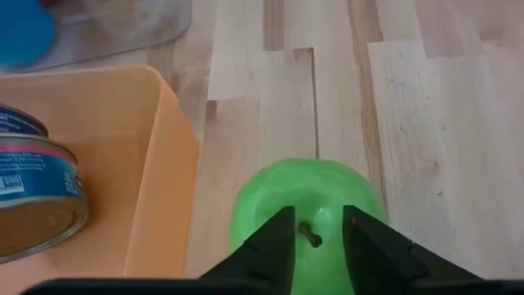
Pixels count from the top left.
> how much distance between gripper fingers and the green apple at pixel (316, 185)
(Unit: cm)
2.2 cm
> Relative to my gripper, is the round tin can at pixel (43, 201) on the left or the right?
left
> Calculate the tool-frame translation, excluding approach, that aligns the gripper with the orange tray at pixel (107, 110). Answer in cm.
left 14.2 cm / up 2.1 cm
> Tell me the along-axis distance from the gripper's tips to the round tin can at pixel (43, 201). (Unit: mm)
46 mm
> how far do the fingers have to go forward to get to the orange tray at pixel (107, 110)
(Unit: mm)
111 mm
